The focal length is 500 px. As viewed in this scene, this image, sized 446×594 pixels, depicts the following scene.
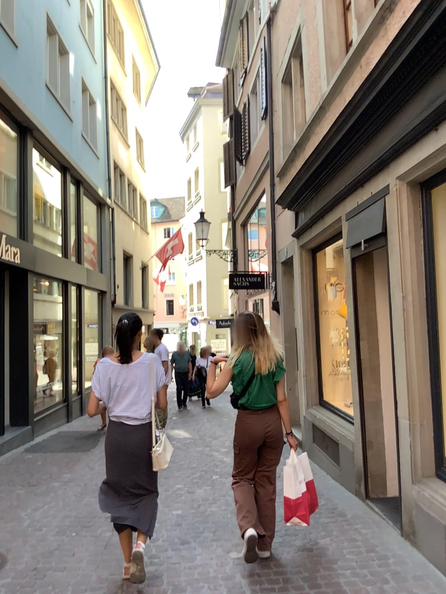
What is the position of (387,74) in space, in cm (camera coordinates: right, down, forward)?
(105, -142, 317)

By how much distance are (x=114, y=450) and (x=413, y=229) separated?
2445 mm

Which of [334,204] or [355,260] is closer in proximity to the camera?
[355,260]

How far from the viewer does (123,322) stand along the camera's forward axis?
3.03m

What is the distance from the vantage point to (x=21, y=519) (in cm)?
420

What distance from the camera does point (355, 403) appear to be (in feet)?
14.8

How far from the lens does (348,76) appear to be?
156 inches

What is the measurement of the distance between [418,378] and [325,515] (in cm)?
152

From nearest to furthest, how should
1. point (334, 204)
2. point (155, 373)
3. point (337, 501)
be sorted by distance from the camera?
point (155, 373) → point (337, 501) → point (334, 204)

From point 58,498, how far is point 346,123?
166 inches

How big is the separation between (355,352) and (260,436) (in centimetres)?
157

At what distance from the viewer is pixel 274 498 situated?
339cm

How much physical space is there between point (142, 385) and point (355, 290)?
2.31 metres

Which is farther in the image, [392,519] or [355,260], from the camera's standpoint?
[355,260]

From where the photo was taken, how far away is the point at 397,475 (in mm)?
3863

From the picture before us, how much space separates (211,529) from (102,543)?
0.82 meters

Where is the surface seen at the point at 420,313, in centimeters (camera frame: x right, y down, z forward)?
(132, 12, 332)

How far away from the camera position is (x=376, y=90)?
3.38 metres

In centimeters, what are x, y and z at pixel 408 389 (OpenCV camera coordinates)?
(126, 64, 337)

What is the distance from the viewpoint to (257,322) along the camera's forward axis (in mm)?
3283

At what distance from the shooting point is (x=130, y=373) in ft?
10.1

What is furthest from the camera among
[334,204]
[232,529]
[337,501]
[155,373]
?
[334,204]

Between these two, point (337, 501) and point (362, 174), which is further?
point (337, 501)
